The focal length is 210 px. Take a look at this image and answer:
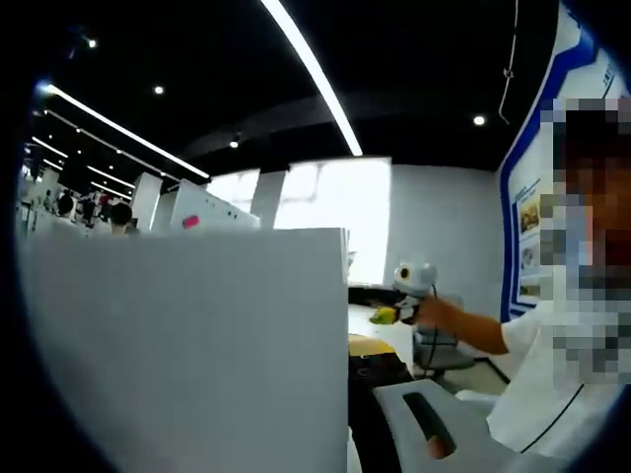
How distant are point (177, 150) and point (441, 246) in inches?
190.89

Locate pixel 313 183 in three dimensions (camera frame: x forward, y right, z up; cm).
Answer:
(319.4, -32.1, 84.5)

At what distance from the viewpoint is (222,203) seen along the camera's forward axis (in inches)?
50.49

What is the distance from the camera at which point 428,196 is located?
2526 mm

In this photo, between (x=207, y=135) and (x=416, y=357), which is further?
(x=207, y=135)

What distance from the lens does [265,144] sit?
119.88 inches

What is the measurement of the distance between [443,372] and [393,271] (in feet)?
4.627

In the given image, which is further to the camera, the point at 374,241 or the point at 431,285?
the point at 374,241

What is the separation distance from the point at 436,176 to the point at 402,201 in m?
0.631

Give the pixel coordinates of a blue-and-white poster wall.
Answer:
(527, 218)

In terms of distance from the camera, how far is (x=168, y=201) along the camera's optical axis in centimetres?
428.1

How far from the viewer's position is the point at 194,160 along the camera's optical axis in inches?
137.13

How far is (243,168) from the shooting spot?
3820 millimetres

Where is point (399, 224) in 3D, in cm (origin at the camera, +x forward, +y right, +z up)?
(257.2, 85.2, 16.9)

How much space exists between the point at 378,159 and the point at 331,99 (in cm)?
141.8

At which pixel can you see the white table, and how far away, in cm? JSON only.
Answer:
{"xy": [381, 330], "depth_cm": 89.1}

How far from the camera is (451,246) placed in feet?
7.441

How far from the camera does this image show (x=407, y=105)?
6.409 ft

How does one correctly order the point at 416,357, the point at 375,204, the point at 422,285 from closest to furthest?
the point at 422,285, the point at 416,357, the point at 375,204
